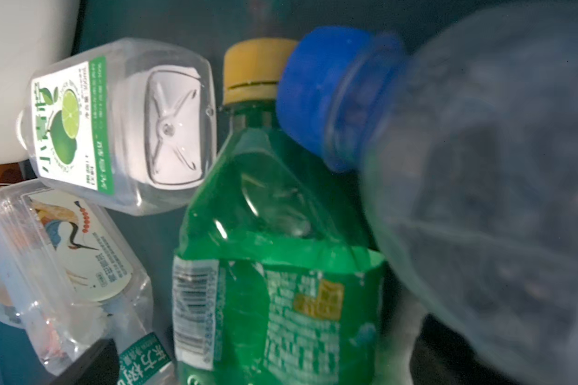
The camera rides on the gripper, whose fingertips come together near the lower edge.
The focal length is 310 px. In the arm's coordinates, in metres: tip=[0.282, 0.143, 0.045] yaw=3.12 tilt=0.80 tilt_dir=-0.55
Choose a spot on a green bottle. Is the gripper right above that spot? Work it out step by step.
Green bottle: pixel (277, 268)
Where the gripper would land: (256, 354)
Gap right in the image ≈ 0.009 m
Gap up in the image ≈ 0.029 m
Image right, in the arm's axes = (cos(yaw), sin(yaw)) = (cos(3.12), sin(3.12)) = (-1.000, 0.022)
Image up, in the arm's axes = (-sin(yaw), cos(yaw)) = (-0.022, -1.000)
Move = gap right * image right + gap up * image up = 0.009 * (-1.000, 0.022) + 0.029 * (-0.022, -1.000) = (-0.010, -0.029) m
New position = tip + move = (0.282, 0.143) + (-0.010, -0.029) = (0.272, 0.114) m
Length of the move = sqrt((-0.010)^2 + (-0.029)^2) = 0.031 m
Lined up (within 0.02 m)? 0.031 >= 0.02, so no
